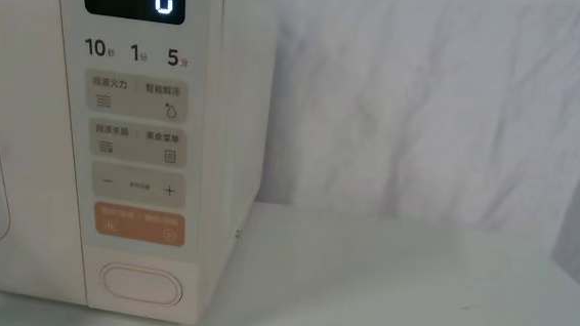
(1) What is the true length of the button, not its size in pixels?
Solution: 0.056 metres
(2) Please, the length of the orange key?
Solution: 0.058 metres
(3) The orange key is how far from the camera?
Solution: 0.253 metres
